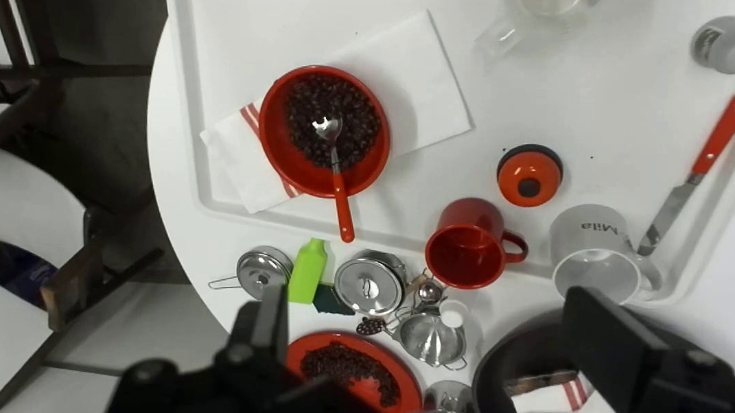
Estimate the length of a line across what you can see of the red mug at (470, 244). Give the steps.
Physical span ≈ 10.4 cm
Endpoints: (434, 275), (502, 219)
Span in the image = √((502 - 434)² + (275 - 219)²) = 88 px
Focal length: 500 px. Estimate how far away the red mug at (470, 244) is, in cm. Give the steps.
Distance from the camera = focal length × physical span / span in the image = 500 × 10.4 / 88 = 59.1 cm
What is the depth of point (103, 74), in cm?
141.9
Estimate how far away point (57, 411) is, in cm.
155.8
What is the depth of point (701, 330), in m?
0.629
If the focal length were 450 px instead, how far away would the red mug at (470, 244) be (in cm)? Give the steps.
Distance from the camera = focal length × physical span / span in the image = 450 × 10.4 / 88 = 53.2 cm
